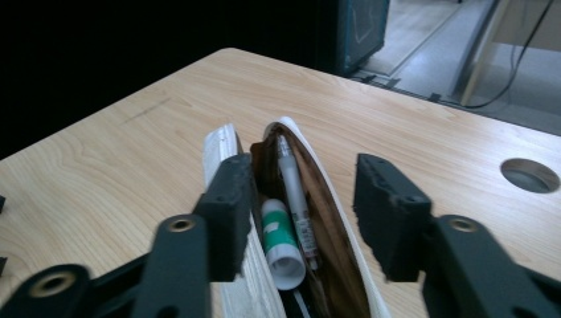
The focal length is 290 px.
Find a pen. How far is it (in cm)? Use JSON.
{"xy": [287, 160], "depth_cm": 19.7}
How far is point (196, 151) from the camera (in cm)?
36.6
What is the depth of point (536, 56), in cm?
169.4
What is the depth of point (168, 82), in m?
0.516
